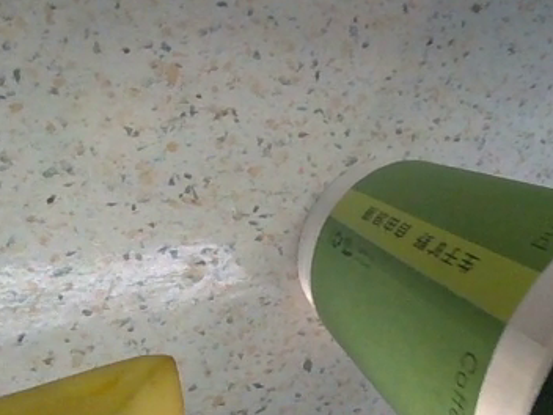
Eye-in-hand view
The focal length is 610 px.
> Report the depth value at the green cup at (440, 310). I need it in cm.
12.8 cm, roughly.
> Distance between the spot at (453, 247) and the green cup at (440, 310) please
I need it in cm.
They're about 1.5 cm apart.
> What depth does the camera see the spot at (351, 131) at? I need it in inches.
7.7 in, roughly.
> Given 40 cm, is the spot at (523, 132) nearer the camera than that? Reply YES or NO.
YES
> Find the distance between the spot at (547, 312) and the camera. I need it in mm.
Estimated at 105 mm.
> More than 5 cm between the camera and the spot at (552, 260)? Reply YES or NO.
YES
